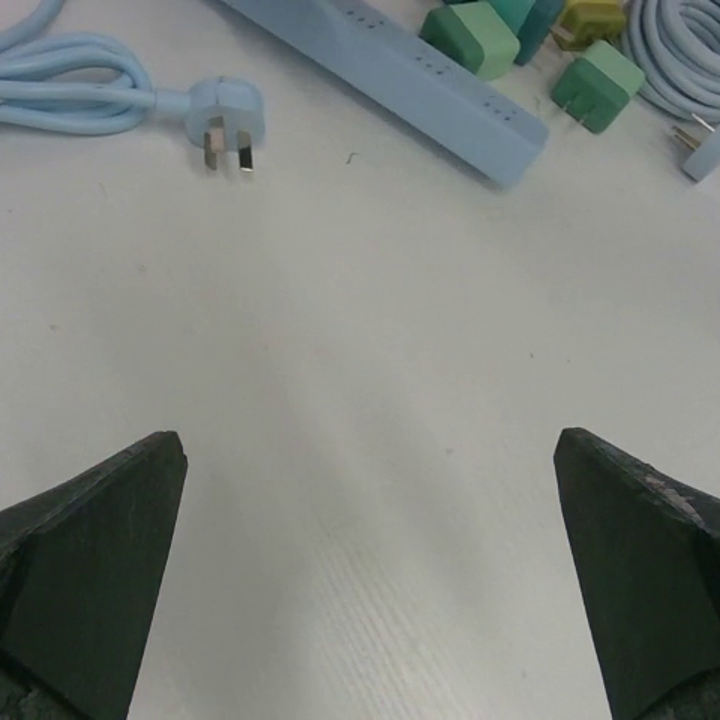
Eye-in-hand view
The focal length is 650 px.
Would a person facing the camera see the light blue power strip to the left of the plug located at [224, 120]?
Yes.
Moving sideways, through which edge could the plug leave the frame only after the longer trip: right or left?
Right.
